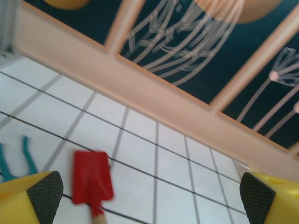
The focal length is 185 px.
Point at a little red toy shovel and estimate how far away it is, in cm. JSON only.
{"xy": [92, 183], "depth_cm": 29.9}
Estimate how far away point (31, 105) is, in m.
0.37
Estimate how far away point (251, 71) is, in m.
0.50
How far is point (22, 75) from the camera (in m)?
0.41
